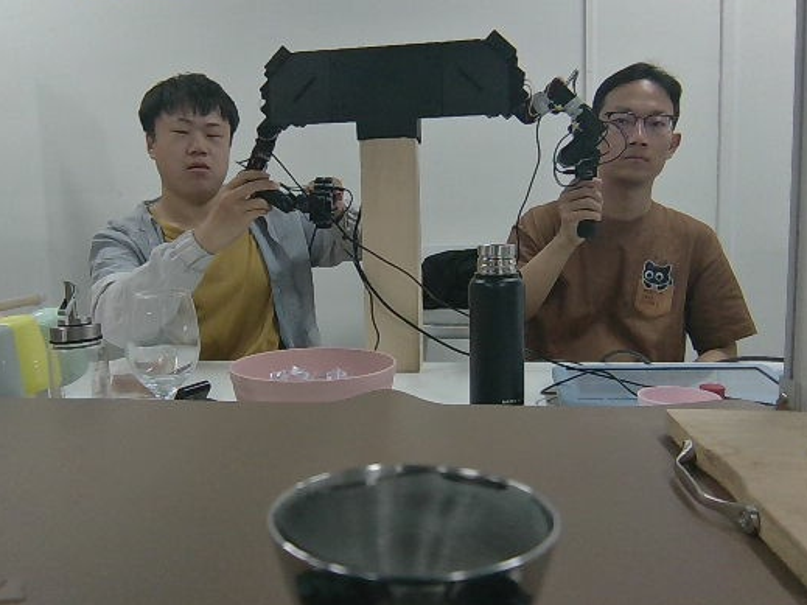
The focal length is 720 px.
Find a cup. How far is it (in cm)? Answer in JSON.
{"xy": [414, 562], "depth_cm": 15.7}
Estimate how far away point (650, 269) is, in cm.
153.4
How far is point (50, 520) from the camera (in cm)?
40.3
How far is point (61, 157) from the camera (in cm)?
263.3
